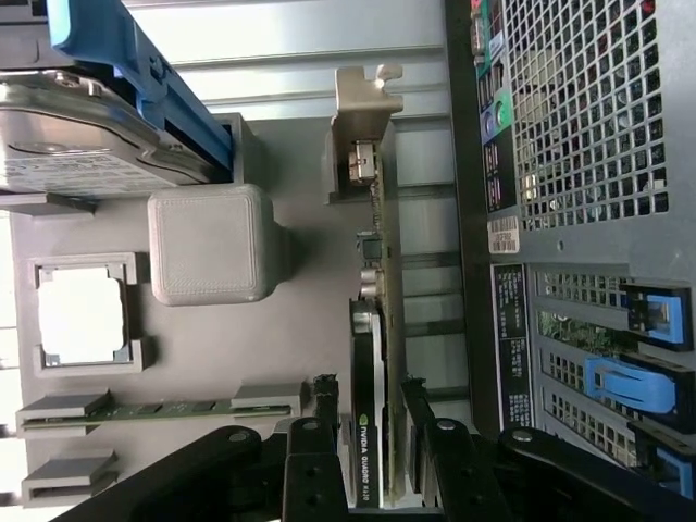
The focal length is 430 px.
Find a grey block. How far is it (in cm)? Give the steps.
Position in the image: (212, 245)
Endpoints: (212, 184), (218, 304)
Apparent size = sqrt((218 - 212)^2 + (304 - 184)^2) = 120 px
Actual size: about 2.9 cm
Distance from the camera = focal length * actual size / apparent size = 430 * 2.9 / 120 = 10.4 cm
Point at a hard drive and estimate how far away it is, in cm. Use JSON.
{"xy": [87, 152], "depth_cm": 13.6}
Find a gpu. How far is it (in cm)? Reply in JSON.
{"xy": [374, 338], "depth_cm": 16.7}
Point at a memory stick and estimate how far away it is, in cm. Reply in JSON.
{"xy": [163, 410], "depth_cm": 22.3}
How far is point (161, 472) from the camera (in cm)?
8.4
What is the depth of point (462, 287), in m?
0.238
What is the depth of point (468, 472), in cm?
8.4
